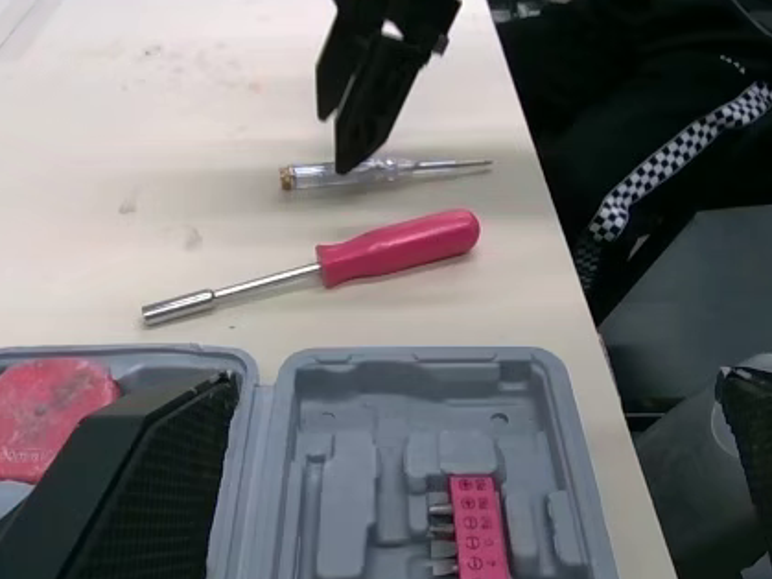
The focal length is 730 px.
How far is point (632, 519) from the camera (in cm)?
27.3
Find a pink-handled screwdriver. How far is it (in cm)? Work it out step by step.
Pixel: (439, 236)
Endpoints: (142, 315), (478, 226)
Span in pixels = √((478 − 142)² + (315 − 226)²) = 348 px
Real span ≈ 16.9 cm
Depth = focal length × real span / span in pixels = 730 × 16.9 / 348 = 35.5 cm
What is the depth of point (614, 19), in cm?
94.2
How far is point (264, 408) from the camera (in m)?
0.287
